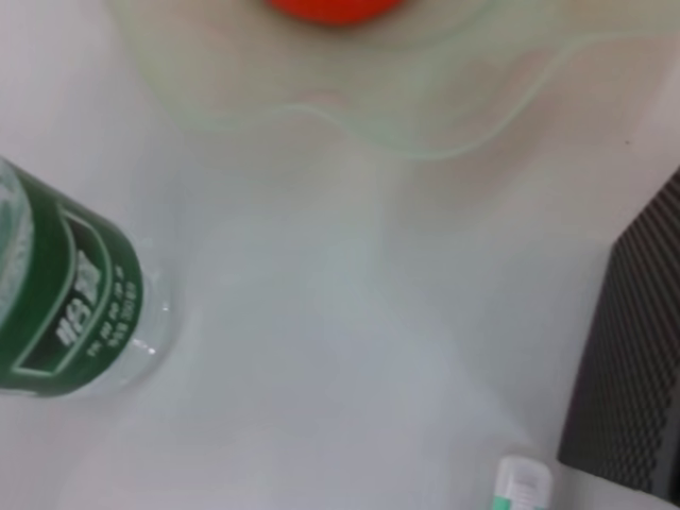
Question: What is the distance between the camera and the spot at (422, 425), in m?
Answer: around 0.201 metres

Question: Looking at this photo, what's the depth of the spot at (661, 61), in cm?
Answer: around 22.0 centimetres

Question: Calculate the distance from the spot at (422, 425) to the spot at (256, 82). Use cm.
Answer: around 13.8 centimetres

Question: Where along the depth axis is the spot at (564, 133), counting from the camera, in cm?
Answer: around 21.8 centimetres

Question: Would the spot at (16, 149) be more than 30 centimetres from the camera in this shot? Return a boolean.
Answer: false

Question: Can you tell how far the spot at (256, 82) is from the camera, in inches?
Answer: around 9.6 inches

